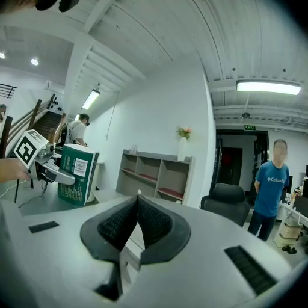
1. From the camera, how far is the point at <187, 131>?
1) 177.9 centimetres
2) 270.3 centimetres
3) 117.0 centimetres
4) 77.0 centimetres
4)
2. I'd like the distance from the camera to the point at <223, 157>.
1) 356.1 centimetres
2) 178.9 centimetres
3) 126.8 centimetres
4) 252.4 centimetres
1)
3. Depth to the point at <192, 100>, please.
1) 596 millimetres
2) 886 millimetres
2)
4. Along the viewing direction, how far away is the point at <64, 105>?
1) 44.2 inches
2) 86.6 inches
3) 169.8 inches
2)
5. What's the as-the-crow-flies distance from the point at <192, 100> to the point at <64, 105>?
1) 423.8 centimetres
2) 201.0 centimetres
1)
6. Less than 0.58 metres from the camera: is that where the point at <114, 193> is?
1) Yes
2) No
2)
